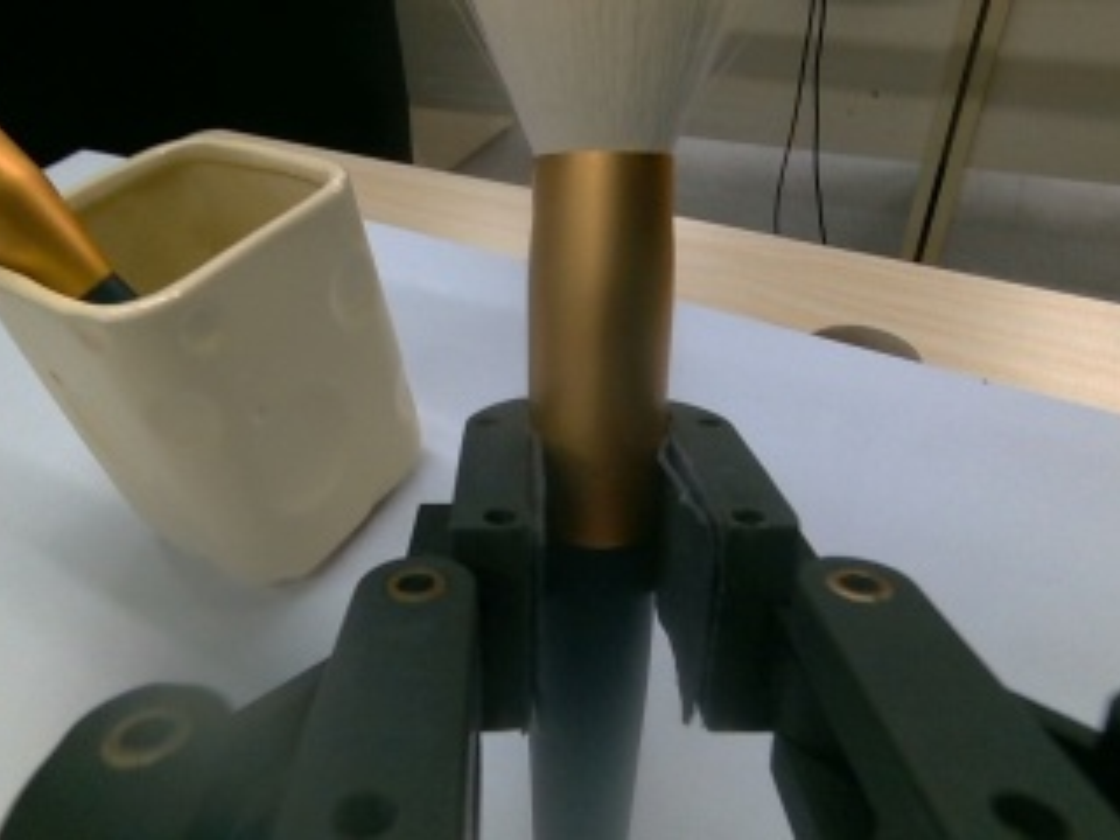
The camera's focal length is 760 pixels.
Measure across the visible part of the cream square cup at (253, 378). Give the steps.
Actual size: about 13.0 cm
Edge pixels: (123, 166), (348, 533)
Size in the image = sqrt((348 - 123)^2 + (533 - 166)^2) = 430 px
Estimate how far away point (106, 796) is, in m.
0.051
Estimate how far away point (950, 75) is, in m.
1.157
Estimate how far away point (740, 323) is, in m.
0.312
